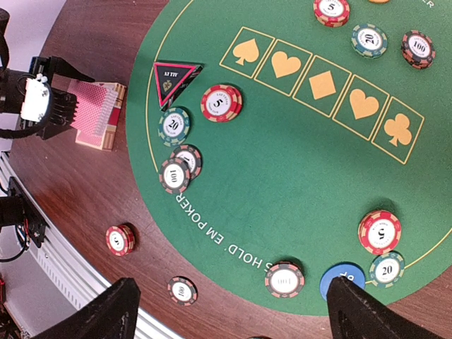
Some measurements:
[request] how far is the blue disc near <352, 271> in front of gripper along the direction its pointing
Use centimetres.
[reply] 8 cm
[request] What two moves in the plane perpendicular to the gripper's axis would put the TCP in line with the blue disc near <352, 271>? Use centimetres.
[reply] Right: 12 cm and down: 9 cm
